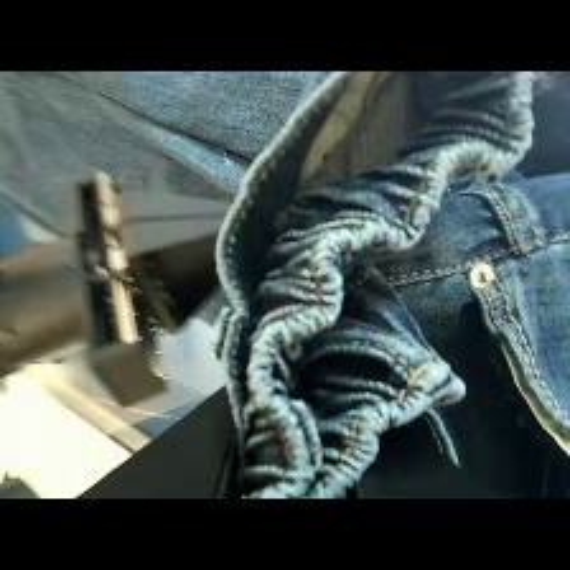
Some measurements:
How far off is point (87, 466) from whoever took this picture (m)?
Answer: 0.725 m
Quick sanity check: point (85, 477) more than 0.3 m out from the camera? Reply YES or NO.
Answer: YES
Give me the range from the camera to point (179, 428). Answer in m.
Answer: 0.130 m
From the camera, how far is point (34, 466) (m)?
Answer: 0.792 m
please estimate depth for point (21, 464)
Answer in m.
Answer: 0.810 m
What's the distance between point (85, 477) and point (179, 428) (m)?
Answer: 0.652 m
